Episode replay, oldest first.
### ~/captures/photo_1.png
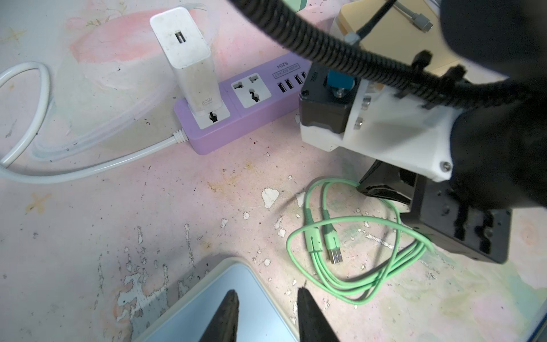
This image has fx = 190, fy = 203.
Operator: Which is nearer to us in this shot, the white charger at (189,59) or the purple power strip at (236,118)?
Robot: the white charger
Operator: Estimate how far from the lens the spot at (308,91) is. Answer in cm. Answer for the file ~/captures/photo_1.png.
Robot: 11.6 centimetres
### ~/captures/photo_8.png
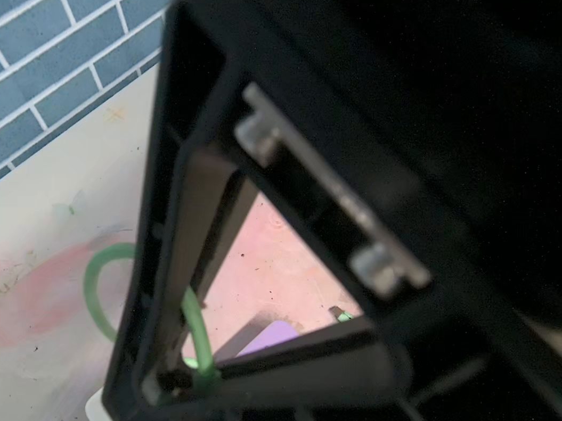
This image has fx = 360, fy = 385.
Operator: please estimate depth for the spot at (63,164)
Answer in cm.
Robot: 40.7 centimetres
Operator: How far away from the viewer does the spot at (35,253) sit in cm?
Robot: 33.5 centimetres
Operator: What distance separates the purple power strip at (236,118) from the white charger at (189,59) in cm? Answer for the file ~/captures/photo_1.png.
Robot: 6.2 centimetres
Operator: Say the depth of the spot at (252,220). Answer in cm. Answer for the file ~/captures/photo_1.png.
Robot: 19.7 centimetres
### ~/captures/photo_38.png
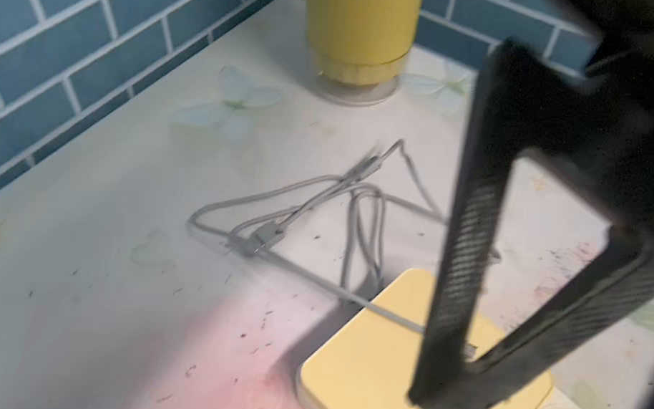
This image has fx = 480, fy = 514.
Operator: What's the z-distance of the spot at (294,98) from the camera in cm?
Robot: 52.9 centimetres
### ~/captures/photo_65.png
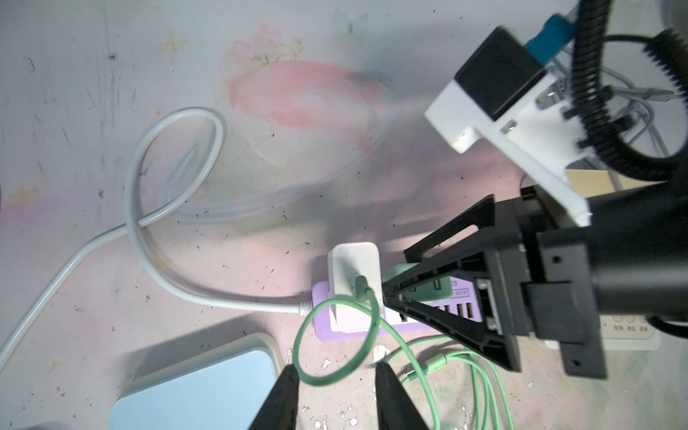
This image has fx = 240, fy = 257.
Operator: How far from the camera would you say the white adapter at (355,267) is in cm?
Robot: 17.1 centimetres
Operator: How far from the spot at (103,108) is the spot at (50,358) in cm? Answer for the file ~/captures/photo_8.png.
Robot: 31.4 centimetres
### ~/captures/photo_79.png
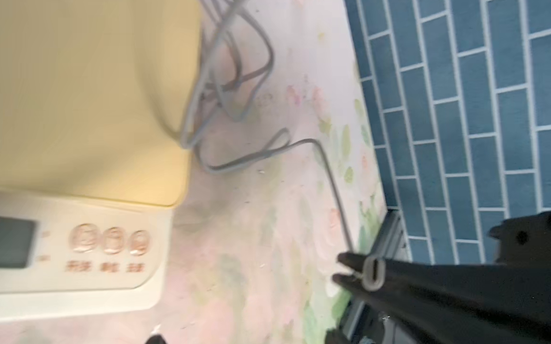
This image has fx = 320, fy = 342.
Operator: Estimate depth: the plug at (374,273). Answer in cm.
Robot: 12.8 centimetres
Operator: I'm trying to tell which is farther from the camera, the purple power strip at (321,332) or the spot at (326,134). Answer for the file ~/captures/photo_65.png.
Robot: the spot at (326,134)
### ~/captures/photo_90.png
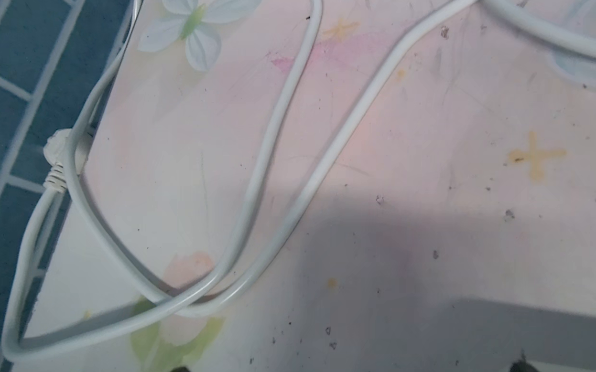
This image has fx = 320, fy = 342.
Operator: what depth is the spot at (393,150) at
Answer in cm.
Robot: 16.4 centimetres
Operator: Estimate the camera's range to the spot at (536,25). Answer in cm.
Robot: 14.6 centimetres
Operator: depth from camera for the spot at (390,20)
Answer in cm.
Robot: 19.0 centimetres
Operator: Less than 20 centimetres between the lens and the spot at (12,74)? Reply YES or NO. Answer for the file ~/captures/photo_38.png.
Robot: NO
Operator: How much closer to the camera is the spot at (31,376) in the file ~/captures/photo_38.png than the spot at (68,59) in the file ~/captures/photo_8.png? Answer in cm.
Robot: 10.8 centimetres
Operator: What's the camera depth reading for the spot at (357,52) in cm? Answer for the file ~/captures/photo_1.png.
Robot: 6.8 centimetres
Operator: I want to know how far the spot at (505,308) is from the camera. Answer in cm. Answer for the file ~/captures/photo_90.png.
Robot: 12.2 centimetres
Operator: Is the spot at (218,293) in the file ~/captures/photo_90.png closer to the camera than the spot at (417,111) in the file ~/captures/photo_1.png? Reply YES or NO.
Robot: NO
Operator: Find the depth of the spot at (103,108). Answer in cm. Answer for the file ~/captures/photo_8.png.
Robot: 46.1 centimetres
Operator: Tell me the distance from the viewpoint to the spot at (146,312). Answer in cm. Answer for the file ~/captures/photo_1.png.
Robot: 16.9 centimetres
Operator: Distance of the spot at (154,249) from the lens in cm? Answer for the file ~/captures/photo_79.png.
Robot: 17.9 centimetres
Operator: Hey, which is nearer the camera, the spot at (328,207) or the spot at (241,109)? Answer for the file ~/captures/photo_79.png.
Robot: the spot at (241,109)
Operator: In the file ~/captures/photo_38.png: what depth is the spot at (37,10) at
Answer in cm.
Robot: 42.8 centimetres
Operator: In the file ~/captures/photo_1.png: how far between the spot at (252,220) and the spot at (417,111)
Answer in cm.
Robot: 15.2 centimetres
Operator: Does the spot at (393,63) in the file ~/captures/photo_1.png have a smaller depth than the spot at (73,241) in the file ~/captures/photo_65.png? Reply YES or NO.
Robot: YES
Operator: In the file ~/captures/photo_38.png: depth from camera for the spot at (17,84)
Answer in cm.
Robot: 43.1 centimetres
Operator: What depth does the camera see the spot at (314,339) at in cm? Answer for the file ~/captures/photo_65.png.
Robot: 23.3 centimetres
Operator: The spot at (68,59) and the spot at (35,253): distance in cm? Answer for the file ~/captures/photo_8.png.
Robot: 23.2 centimetres
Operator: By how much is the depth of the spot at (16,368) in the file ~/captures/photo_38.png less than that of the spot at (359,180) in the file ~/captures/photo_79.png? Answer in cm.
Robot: 18.9 centimetres
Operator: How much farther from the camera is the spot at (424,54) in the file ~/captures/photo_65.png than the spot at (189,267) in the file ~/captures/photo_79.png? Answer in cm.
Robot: 6.6 centimetres
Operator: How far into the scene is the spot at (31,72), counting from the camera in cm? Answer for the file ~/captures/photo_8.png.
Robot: 39.4 centimetres
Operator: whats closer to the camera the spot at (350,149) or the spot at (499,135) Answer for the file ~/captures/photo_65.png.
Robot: the spot at (499,135)
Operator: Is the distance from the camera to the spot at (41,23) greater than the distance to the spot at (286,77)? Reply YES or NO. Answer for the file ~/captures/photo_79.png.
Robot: NO
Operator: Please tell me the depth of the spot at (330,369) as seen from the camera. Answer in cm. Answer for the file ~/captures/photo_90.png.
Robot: 14.4 centimetres
